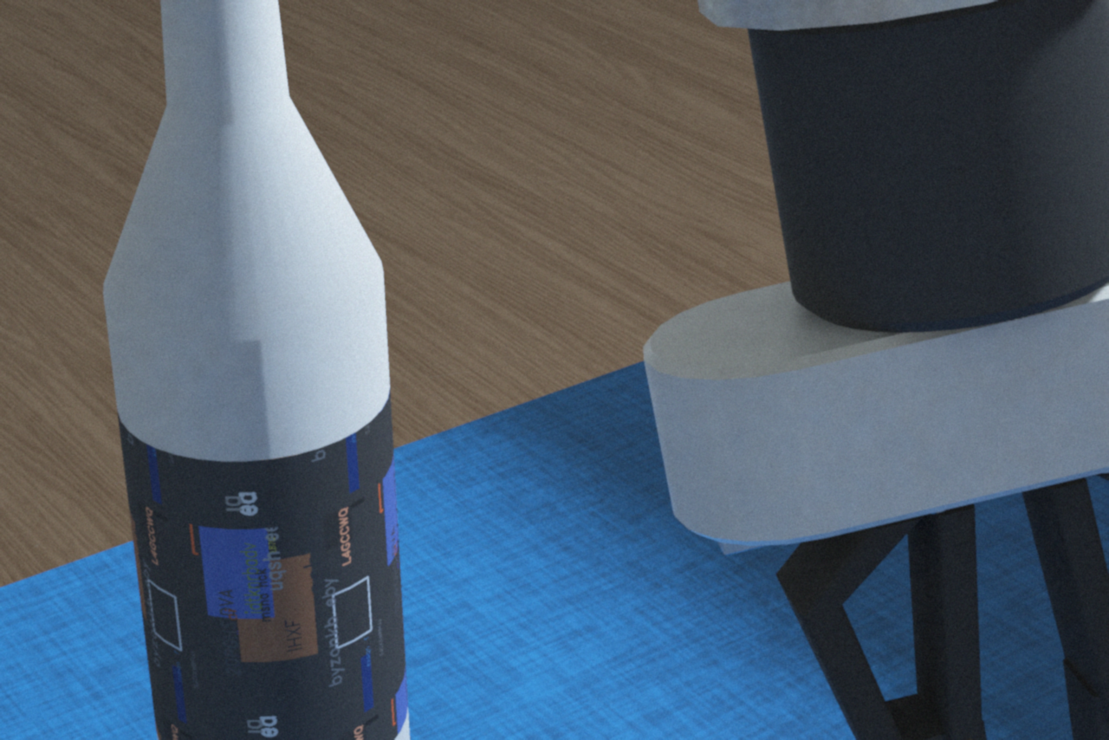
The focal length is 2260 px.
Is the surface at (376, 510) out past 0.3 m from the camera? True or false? true
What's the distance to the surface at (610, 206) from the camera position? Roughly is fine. It's about 2.73 m away.
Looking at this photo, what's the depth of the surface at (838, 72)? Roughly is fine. I'd estimate 0.41 m.
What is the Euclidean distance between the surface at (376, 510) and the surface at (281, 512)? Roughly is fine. 0.03 m
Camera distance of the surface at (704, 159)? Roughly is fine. Its depth is about 2.85 m.
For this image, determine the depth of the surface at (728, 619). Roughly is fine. 0.80 m.
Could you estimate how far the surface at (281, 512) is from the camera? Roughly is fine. I'd say 0.61 m.
